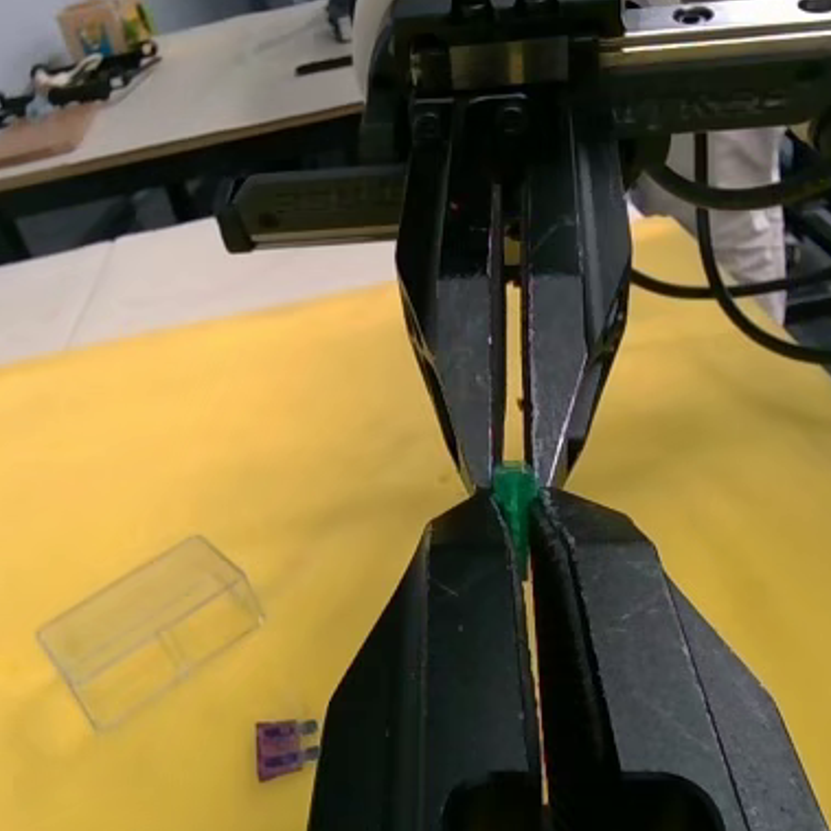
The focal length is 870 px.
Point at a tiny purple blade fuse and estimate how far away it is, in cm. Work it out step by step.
Position in the image: (283, 748)
Opposite edges: (286, 720), (286, 775)
Apparent size = 775 - 720 = 55 px
Physical size: about 1.6 cm
Distance = focal length * physical size / apparent size = 870 * 1.6 / 55 = 25.3 cm
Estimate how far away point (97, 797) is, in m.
0.252
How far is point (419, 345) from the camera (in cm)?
12.6
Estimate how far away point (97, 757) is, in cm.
26.2
